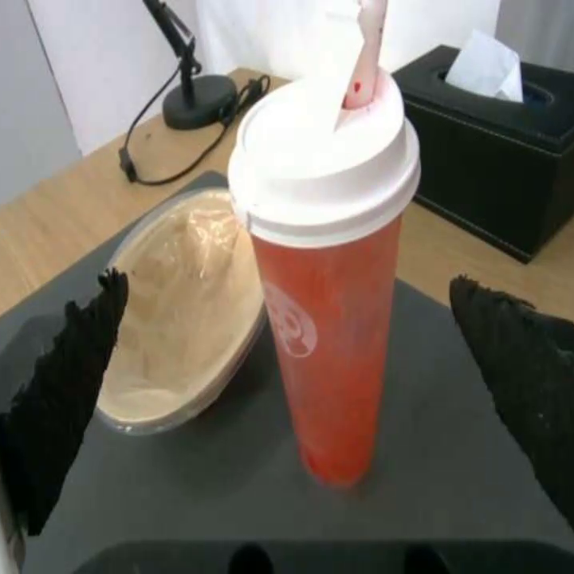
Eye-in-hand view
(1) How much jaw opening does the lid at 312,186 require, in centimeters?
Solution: Roughly 8.3 centimeters.
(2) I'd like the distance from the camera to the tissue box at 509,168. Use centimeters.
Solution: That's 35.5 centimeters.
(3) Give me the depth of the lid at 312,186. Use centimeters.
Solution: Its depth is about 15.3 centimeters.
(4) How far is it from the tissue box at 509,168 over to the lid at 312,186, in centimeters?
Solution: Roughly 29.8 centimeters in a straight line.
